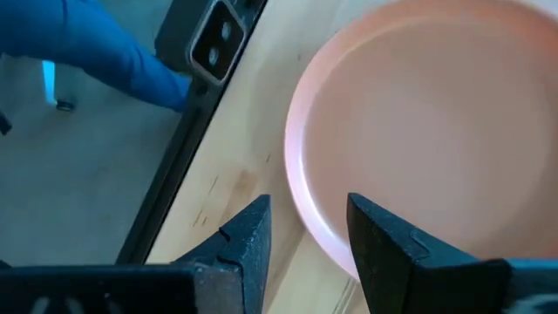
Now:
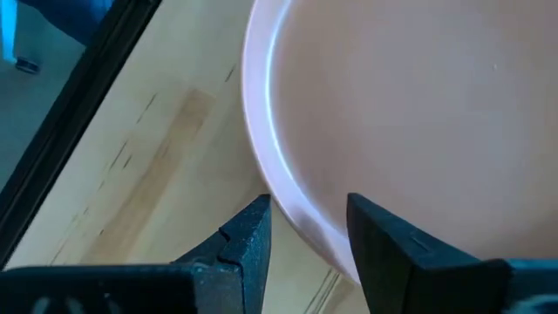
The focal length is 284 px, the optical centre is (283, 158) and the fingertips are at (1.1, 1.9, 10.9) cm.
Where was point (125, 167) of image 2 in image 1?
[203, 225]
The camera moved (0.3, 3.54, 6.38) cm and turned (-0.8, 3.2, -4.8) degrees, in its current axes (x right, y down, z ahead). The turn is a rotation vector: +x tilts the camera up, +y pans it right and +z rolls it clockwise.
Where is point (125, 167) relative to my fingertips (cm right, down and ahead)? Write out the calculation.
In image 1: (203, 225)
Lens distortion: small
With the camera's turn undone = (203, 225) rotated by (0.8, -3.2, 4.8) degrees = (181, 214)
Disparity in x = 181 - 125 = 56 px
Pixels from centre = 181 - 283 = -102 px
Depth = (focal length × move right - pixels from centre × move ahead) / disparity = (284 × 0.3 - (-102) × 6.38) / 56 = (85.2 - (-650.76)) / 56 = 735.96 / 56 = 13.1 cm
Right of the camera = (x - centre x) × depth / focal length = (125 - 283) × 13.1 / 284 = -7.3 cm
Down from the camera = (y - centre y) × depth / focal length = (167 - 158) × 13.1 / 284 = 0.4 cm
From the fingertips = (right, down, depth) - fingertips = (-7.3, 0.4, 13.1) - (1.1, 1.9, 10.9) = (-8.4, -1.5, 2.2) cm
Between the fingers? no
